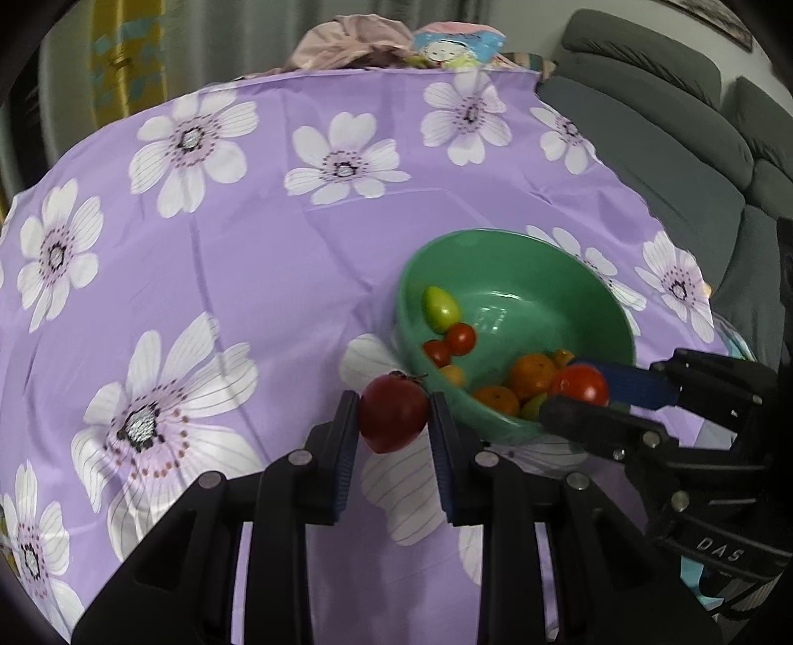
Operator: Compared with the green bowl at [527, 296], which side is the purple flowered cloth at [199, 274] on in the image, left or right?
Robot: Left
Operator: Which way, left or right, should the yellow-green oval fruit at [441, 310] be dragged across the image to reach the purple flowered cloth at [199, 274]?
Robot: Left
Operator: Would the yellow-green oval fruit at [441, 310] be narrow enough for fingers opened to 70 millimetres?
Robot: Yes
